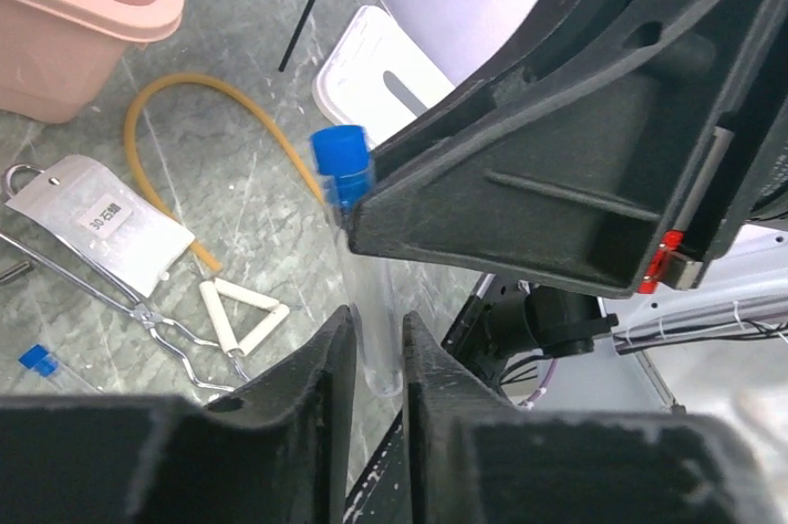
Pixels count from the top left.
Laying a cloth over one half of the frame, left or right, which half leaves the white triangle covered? left
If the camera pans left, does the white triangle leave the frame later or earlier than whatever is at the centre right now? later
